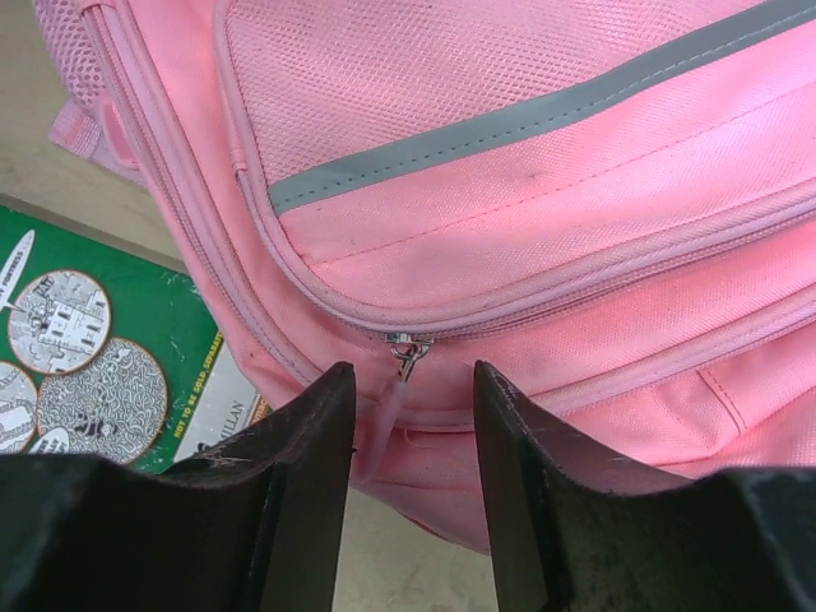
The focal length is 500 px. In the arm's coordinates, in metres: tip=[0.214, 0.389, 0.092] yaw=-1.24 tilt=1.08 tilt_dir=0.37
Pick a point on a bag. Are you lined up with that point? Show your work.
Bag: pixel (559, 191)
Spot straight below the gripper: (413, 374)
Offset right in the image ≈ 0.043 m
Offset up in the image ≈ 0.050 m
Image right, in the arm's axes = (cos(yaw), sin(yaw)) = (cos(-1.24), sin(-1.24)) = (0.325, -0.946)
Image up, in the arm's axes = (-sin(yaw), cos(yaw)) = (0.946, 0.325)
Move = offset right · image right + offset up · image up = 0.043 · (0.325, -0.946) + 0.050 · (0.946, 0.325) = (0.061, -0.024) m
Goal = tip + move = (0.214, 0.389) + (0.061, -0.024) = (0.275, 0.365) m
Length of the move = √(0.061² + (-0.024)²) = 0.066 m
Lined up (within 0.02 m)? 0.066 ≥ 0.02, so no
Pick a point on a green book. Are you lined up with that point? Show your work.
Green book: pixel (117, 364)
Spot straight below the gripper: (413, 374)
Offset right in the image ≈ -0.127 m
Offset up in the image ≈ 0.008 m
Image right, in the arm's axes = (cos(yaw), sin(yaw)) = (cos(-1.24), sin(-1.24)) = (0.325, -0.946)
Image up, in the arm's axes = (-sin(yaw), cos(yaw)) = (0.946, 0.325)
Move = offset right · image right + offset up · image up = -0.127 · (0.325, -0.946) + 0.008 · (0.946, 0.325) = (-0.034, 0.123) m
Goal = tip + move = (0.214, 0.389) + (-0.034, 0.123) = (0.180, 0.512) m
Length of the move = √((-0.034)² + 0.123²) = 0.128 m
Lined up (within 0.02 m)? 0.128 ≥ 0.02, so no
